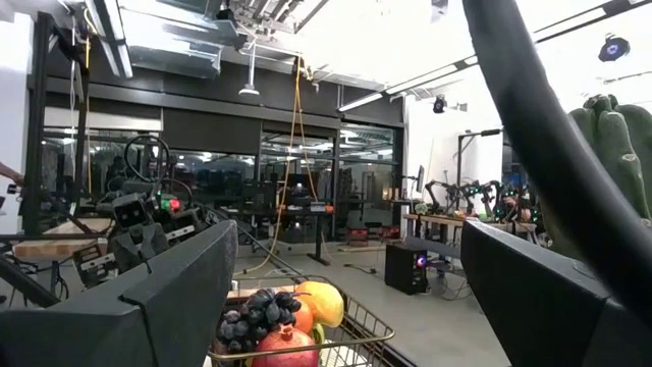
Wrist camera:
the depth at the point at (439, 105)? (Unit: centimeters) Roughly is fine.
The camera is 522 cm from the point at (439, 105).
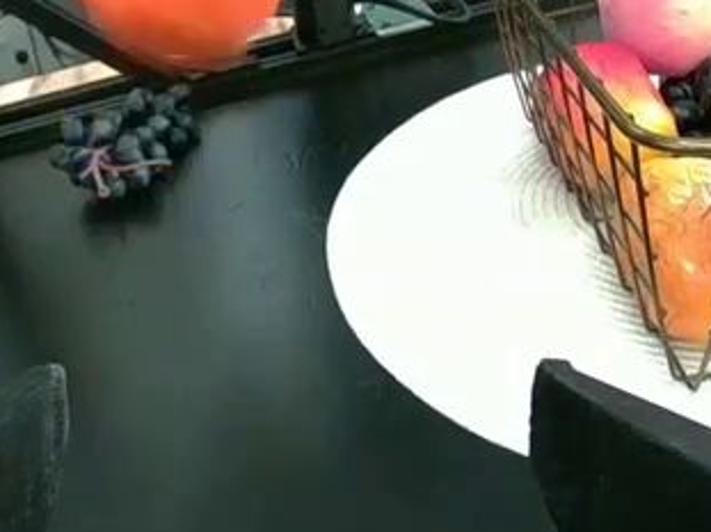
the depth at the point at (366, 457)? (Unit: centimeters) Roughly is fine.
The camera is 30 cm from the point at (366, 457).
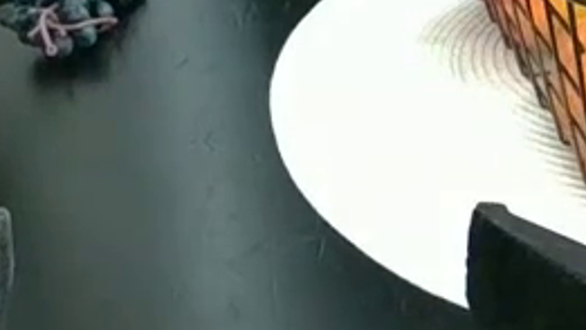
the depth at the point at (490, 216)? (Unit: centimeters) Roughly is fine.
The camera is 11 cm from the point at (490, 216).
